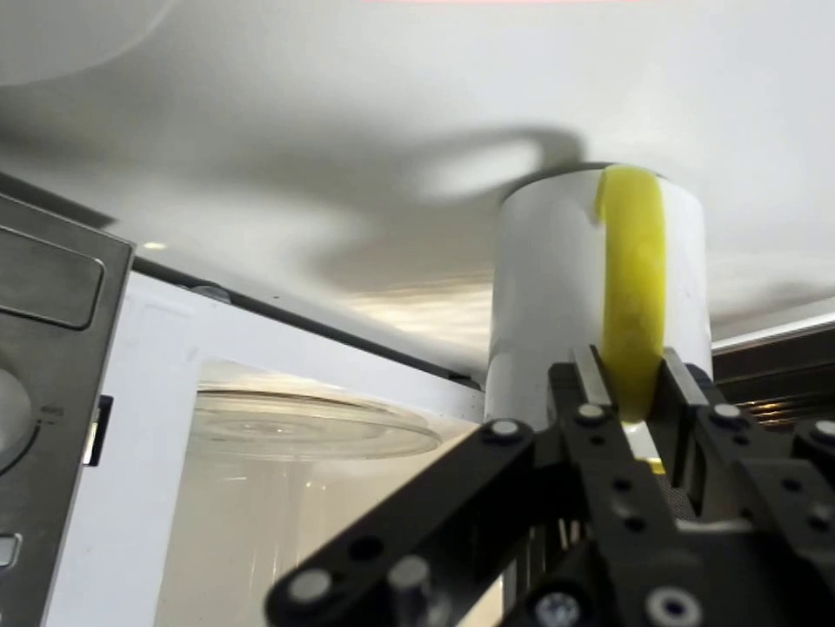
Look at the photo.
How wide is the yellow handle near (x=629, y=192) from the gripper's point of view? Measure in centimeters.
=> The yellow handle near (x=629, y=192) has a width of 1.6 cm.
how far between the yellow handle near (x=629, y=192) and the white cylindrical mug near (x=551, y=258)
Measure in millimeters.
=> The segment joining the yellow handle near (x=629, y=192) and the white cylindrical mug near (x=551, y=258) has a length of 32 mm.
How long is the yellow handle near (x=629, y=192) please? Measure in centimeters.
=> The actual length of the yellow handle near (x=629, y=192) is close to 7.2 cm.
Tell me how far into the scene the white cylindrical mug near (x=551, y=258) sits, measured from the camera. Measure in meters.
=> From where the picture was taken, the white cylindrical mug near (x=551, y=258) is about 0.184 m away.
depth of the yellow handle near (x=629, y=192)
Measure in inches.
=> The yellow handle near (x=629, y=192) has a depth from the camera of 6.5 in.
